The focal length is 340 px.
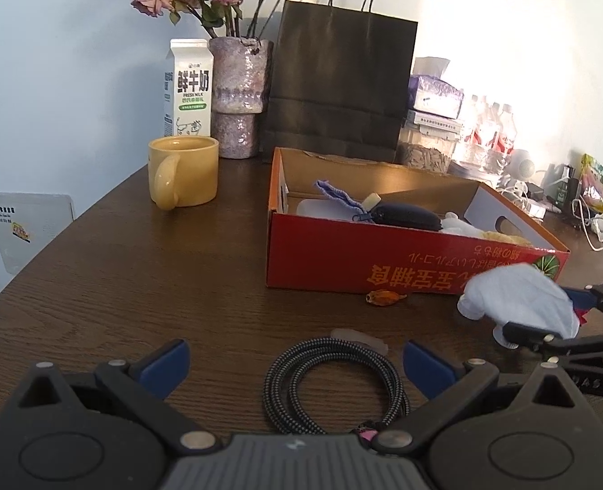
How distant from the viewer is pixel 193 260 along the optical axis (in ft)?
1.026

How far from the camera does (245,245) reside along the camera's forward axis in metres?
0.350

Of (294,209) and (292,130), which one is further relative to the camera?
(292,130)

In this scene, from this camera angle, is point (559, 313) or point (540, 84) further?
point (540, 84)

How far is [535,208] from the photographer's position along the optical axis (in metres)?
0.619

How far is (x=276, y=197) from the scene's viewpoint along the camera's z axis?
285 mm

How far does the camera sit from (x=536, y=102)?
0.652 metres

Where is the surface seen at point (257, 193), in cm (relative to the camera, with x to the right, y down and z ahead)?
(-6.3, -7.4, 48.1)

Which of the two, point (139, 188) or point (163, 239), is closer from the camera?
point (163, 239)

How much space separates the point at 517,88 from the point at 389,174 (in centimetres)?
52.8

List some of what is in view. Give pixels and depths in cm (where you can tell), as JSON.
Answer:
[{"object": "yellow mug", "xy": [185, 171], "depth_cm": 38.9}, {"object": "dark pouch", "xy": [407, 216], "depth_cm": 31.6}, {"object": "small orange scrap", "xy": [385, 297], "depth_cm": 28.1}, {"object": "coiled braided cable", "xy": [335, 382]}]

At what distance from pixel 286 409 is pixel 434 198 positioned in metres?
0.418

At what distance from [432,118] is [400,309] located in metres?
0.419

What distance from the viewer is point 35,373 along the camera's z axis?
0.067m

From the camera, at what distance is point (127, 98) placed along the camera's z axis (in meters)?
0.667

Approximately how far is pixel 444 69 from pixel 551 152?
1.521ft

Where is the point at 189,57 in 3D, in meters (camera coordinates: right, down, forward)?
(-0.190, -0.324, 0.489)

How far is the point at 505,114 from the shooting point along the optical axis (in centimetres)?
65.4
